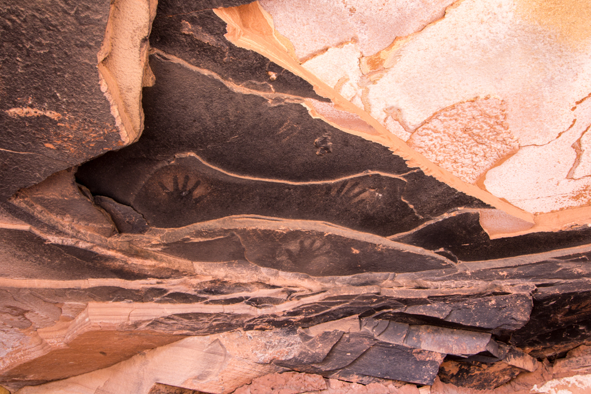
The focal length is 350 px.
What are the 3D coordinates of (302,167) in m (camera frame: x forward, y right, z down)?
(1.22, 0.02, -0.10)

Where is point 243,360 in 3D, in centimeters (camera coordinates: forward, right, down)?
(199, -30, 94)

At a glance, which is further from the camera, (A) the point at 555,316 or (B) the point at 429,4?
(A) the point at 555,316

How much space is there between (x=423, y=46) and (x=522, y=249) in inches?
40.8

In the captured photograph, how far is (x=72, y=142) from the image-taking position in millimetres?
938

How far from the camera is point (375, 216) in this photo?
1.40m

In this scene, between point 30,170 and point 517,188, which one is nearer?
point 30,170

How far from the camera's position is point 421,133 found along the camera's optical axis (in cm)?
114

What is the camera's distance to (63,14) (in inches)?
28.5

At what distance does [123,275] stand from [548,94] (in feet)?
5.60

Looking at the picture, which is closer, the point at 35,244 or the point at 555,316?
the point at 35,244

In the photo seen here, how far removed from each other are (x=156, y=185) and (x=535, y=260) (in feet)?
5.29

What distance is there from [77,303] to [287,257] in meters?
1.03

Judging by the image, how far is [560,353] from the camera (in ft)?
7.59

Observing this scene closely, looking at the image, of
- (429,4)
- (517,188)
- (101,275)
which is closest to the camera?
(429,4)

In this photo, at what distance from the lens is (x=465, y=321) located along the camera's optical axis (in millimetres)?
1903

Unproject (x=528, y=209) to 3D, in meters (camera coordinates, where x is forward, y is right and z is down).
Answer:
(1.34, 0.91, 0.05)

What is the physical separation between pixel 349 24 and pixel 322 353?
1758 millimetres

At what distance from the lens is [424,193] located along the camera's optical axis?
1.30m

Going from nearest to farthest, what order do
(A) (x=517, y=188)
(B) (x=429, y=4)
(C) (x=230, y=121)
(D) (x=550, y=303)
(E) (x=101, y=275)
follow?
(B) (x=429, y=4) → (C) (x=230, y=121) → (A) (x=517, y=188) → (E) (x=101, y=275) → (D) (x=550, y=303)

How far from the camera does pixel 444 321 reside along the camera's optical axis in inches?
76.6

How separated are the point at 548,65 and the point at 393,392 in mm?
2056

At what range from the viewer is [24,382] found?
2.03m
